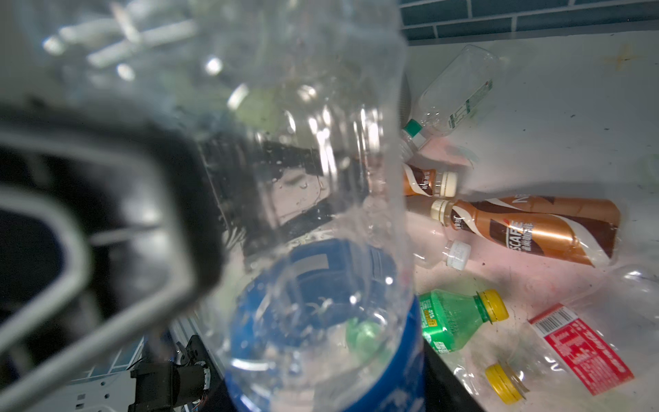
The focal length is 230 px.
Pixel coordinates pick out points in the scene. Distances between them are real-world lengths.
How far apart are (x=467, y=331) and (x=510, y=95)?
0.307 metres

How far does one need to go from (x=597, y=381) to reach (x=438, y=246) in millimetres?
176

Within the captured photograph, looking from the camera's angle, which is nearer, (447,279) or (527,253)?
(527,253)

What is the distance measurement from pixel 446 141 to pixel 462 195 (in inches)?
3.47

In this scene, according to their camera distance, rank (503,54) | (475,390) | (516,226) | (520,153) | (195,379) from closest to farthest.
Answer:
(516,226) → (475,390) → (520,153) → (503,54) → (195,379)

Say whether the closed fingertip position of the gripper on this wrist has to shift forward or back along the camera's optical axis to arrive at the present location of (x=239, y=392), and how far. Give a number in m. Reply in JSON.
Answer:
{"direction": "back", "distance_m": 0.028}

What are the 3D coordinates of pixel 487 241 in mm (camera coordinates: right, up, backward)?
(194, -30, -296)

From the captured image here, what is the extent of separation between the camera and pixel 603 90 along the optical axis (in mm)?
276

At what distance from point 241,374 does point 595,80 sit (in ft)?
1.485

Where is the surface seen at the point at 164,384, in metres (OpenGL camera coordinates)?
(-0.304, -0.280, -0.411)

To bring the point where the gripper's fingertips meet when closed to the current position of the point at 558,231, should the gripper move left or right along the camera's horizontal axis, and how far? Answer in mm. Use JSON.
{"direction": "right", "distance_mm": 210}

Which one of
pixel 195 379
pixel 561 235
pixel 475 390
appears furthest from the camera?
pixel 195 379

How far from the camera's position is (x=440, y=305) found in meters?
0.256

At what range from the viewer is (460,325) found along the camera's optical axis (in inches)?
9.60

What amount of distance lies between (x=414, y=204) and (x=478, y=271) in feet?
0.376

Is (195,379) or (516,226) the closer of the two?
(516,226)

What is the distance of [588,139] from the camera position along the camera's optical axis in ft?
0.891

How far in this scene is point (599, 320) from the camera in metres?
0.229

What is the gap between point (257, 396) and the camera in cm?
6.7

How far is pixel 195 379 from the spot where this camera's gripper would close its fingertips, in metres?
0.520

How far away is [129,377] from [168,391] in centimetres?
6.8

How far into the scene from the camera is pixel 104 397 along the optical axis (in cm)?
34.7

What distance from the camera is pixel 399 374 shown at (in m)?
0.068

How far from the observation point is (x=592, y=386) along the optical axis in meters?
0.183

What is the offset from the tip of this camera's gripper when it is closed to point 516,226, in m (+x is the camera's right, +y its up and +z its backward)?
(0.187, 0.041, -0.145)

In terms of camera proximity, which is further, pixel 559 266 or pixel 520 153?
pixel 520 153

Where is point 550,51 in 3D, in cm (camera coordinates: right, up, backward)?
(29.3, 21.1, -31.7)
